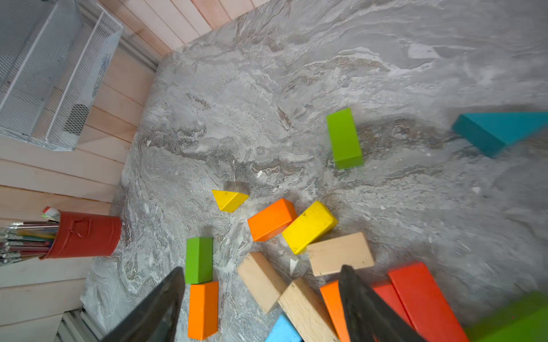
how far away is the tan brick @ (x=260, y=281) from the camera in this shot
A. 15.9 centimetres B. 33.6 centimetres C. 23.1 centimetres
C
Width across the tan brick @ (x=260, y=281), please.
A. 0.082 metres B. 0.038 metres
B
